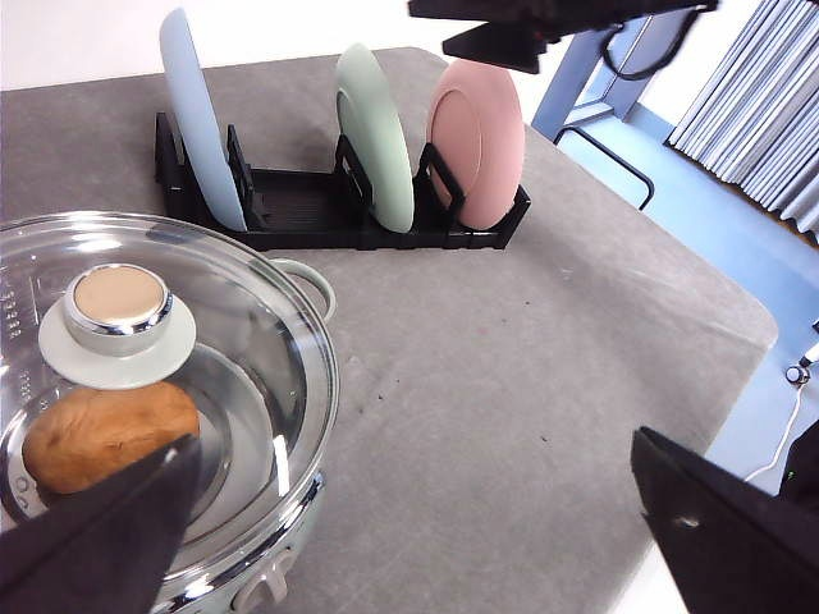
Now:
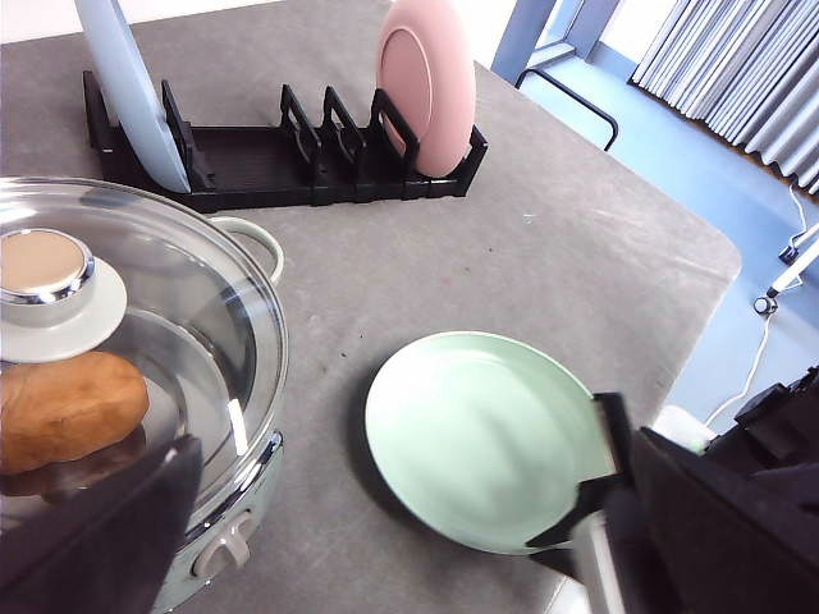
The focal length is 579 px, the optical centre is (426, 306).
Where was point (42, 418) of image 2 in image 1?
[102, 442]
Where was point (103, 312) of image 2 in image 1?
[173, 347]
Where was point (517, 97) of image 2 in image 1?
[558, 156]
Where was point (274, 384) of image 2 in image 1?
[323, 425]
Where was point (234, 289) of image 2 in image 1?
[290, 331]
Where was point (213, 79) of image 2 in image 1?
[272, 125]
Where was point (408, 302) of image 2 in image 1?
[445, 350]
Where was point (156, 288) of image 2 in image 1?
[218, 325]
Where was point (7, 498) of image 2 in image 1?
hidden
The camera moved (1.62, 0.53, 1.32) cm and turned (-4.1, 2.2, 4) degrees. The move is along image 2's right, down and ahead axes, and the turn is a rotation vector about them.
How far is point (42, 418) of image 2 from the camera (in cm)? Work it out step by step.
In image 1: (102, 442)
Lens distortion: small
Corrected for the turn = (102, 442) rotated by (4.1, -2.2, -4) degrees = (87, 425)
Parallax in x = 87 - 42 = 45 px
Pixels from centre = 87 - 426 = -339 px
Depth = (focal length * move right - pixels from centre * move ahead) / parallax = (579 * 1.62 - (-339) * 1.32) / 45 = (937.98 - (-447.48)) / 45 = 1385.46 / 45 = 30.8 cm
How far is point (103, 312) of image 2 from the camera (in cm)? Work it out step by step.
In image 1: (173, 347)
Lens distortion: small
Corrected for the turn = (173, 347) rotated by (4.1, -2.2, -4) degrees = (149, 324)
Parallax in x = 149 - 103 = 46 px
Pixels from centre = 149 - 426 = -277 px
Depth = (focal length * move right - pixels from centre * move ahead) / parallax = (579 * 1.62 - (-277) * 1.32) / 46 = (937.98 - (-365.64)) / 46 = 1303.62 / 46 = 28.3 cm
